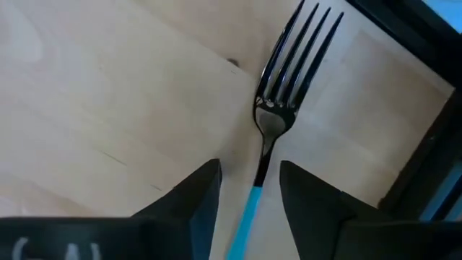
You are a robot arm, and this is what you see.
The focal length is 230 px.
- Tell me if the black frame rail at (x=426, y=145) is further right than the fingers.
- yes
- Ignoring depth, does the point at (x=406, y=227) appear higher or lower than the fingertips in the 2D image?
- lower
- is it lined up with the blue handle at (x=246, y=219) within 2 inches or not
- yes
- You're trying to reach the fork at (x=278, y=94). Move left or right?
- right
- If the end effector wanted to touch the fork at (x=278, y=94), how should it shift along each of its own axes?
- right 0.5 inches; up 1.3 inches; forward 0.8 inches
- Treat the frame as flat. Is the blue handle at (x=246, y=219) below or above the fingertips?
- below
